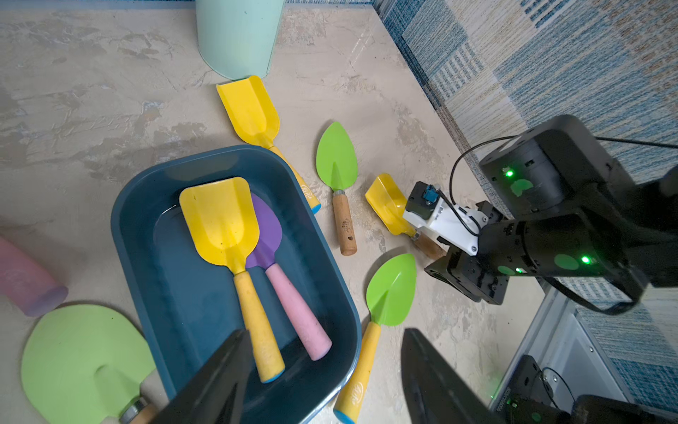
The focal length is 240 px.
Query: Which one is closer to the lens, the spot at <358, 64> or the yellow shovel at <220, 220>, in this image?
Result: That's the yellow shovel at <220, 220>.
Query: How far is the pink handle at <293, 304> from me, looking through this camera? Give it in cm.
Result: Depth: 25.4 cm.
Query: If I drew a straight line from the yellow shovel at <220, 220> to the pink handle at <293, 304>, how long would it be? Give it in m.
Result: 0.117 m or so.
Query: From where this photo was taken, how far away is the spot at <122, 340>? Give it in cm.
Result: Maybe 21.2 cm.
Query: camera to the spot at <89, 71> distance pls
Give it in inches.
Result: Looks like 10.8 in.
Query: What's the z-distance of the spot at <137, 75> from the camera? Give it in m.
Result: The camera is 0.295 m from the spot at <137, 75>.
